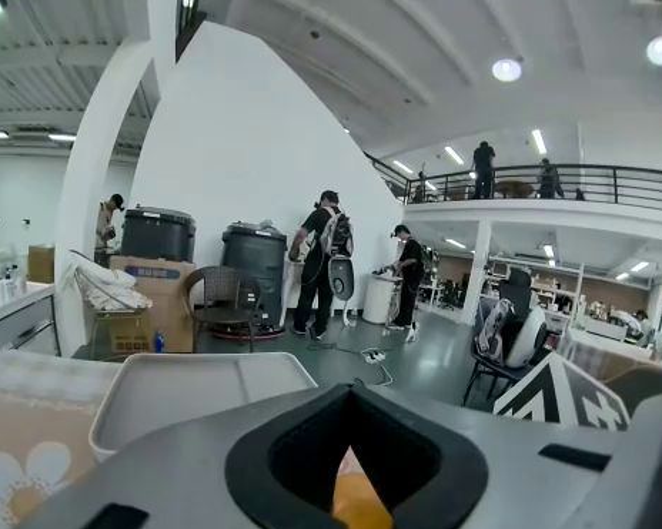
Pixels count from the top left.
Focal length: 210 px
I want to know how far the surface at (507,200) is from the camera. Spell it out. three hundred forty centimetres
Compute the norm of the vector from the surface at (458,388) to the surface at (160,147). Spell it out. three hundred fifty-five centimetres
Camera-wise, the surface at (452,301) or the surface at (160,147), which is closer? the surface at (160,147)
